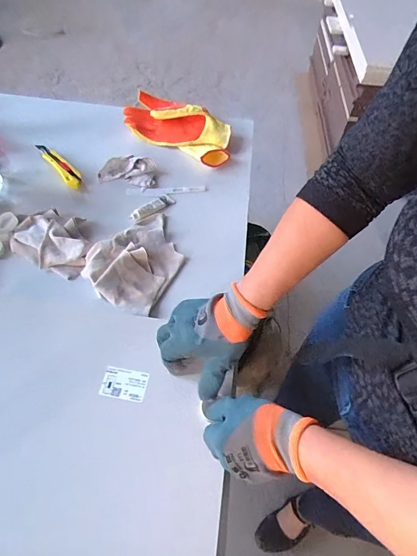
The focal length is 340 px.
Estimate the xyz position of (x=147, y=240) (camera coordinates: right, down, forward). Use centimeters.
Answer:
(-11.2, -6.8, 62.7)

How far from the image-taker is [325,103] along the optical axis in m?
2.150

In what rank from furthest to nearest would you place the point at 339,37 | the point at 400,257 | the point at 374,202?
1. the point at 339,37
2. the point at 374,202
3. the point at 400,257

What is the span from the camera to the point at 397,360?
1.065 feet

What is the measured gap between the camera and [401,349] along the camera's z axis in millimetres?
324

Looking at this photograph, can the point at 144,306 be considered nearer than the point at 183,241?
Yes

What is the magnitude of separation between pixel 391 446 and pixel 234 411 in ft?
0.531

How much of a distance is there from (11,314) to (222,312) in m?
0.343

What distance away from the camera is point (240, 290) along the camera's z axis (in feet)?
1.433

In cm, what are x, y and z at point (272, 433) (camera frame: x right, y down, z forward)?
(6.9, 16.7, 36.9)

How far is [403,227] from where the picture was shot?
0.250 m

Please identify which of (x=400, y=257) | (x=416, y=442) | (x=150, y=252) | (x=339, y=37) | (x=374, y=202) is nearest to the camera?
(x=400, y=257)

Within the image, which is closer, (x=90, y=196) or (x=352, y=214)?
(x=352, y=214)

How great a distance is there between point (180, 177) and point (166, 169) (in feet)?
0.129

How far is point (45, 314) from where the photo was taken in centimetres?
54.8

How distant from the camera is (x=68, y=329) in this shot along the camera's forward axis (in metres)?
0.535

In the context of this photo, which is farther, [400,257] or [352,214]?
[352,214]

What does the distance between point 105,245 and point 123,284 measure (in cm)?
7.8

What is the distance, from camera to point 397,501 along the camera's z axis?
0.905 ft

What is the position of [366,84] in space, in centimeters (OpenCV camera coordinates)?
(68.9, -84.3, 150.6)

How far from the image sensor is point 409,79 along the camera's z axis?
9.89 inches

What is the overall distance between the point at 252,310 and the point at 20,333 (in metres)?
0.358

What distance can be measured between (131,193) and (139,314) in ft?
0.987
